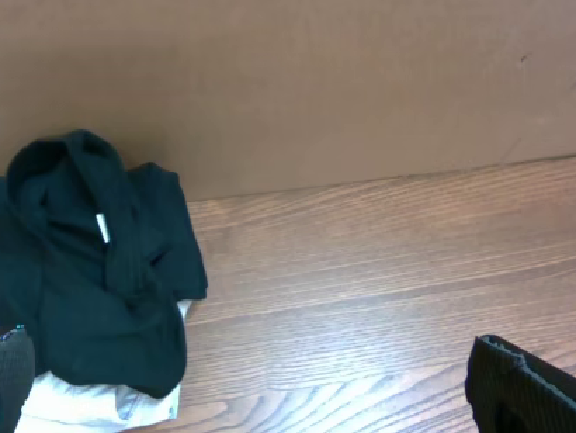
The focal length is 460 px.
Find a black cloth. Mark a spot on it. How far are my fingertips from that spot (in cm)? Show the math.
Where the fingertips would meet: pixel (248, 351), depth ≈ 9.5 cm
Black cloth: pixel (90, 291), depth ≈ 39.4 cm
Ahead = object depth − fingertip depth = 39.4 − 9.5 = 29.9 cm
Right of the fingertips ≈ -13.9 cm
Down from the fingertips ≈ 5.5 cm
Total distance = √(ahead² + right² + down²) = √(29.9² + (-13.9)² + 5.5²) = 33.4 cm
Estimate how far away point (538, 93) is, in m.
0.520
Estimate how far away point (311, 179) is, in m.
0.615
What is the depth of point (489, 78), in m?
0.480
